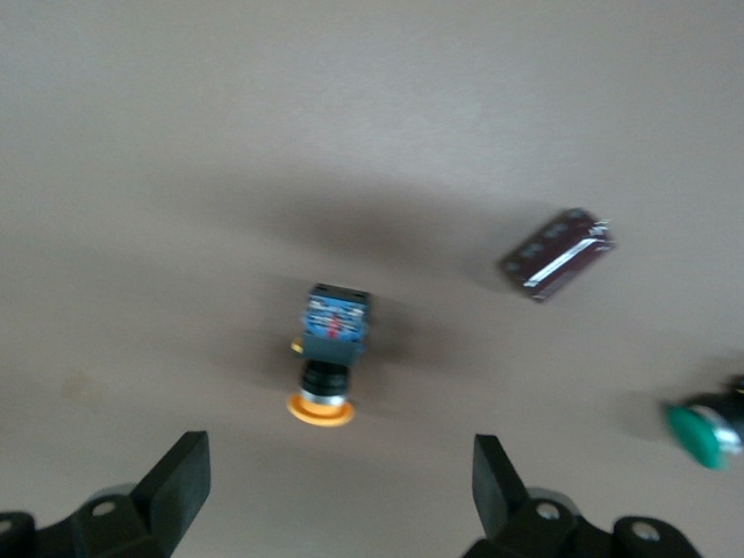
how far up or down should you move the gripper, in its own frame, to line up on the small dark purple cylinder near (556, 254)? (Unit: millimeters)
up: 65 millimeters
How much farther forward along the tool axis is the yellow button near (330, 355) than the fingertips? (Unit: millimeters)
93 millimeters
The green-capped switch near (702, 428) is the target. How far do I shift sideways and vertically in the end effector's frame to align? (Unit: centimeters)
right: 20.2 centimeters and down: 3.7 centimeters
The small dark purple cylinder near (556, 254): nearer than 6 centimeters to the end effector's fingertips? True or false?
false
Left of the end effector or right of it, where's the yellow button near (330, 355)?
left
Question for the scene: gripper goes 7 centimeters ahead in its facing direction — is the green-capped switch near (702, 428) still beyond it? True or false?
true
